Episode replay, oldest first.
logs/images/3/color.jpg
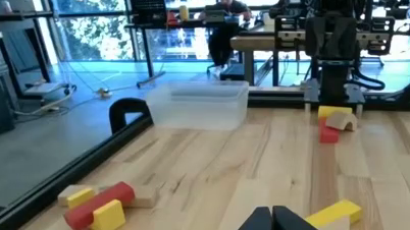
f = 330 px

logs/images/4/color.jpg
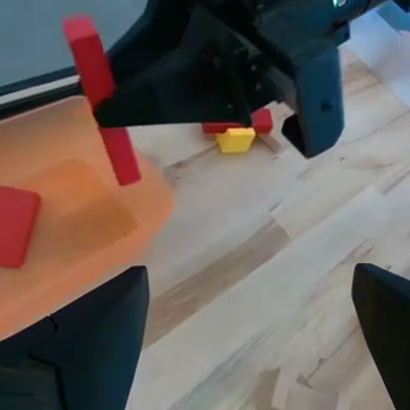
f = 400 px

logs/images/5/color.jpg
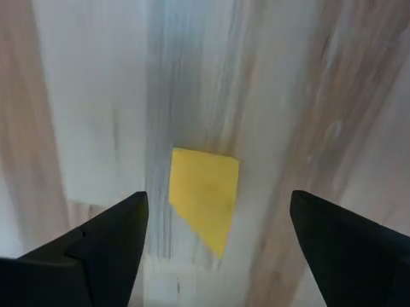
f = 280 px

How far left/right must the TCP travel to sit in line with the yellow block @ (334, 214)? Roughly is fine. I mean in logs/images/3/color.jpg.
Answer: Maybe 9 centimeters to the right.
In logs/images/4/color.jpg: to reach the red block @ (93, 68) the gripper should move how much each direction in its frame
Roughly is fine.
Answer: 7 centimeters to the left, 6 centimeters up and 12 centimeters forward.
